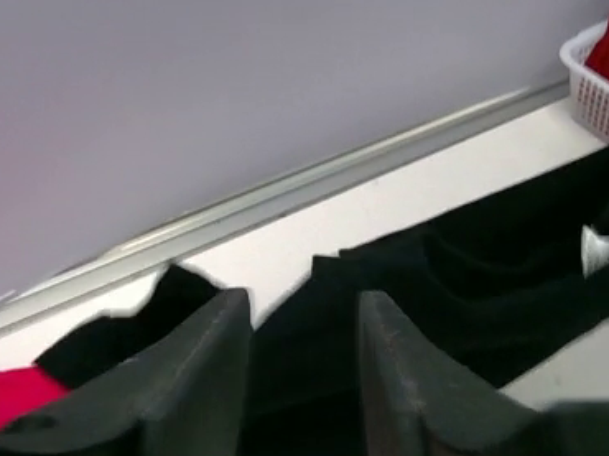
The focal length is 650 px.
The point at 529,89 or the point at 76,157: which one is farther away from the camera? the point at 529,89
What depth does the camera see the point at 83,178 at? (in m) approximately 0.669 metres
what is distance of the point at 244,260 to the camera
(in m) approximately 0.756 metres
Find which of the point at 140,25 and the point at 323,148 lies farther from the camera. the point at 323,148
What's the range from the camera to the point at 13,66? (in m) approximately 0.547 metres
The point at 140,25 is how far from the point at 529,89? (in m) approximately 0.601 metres
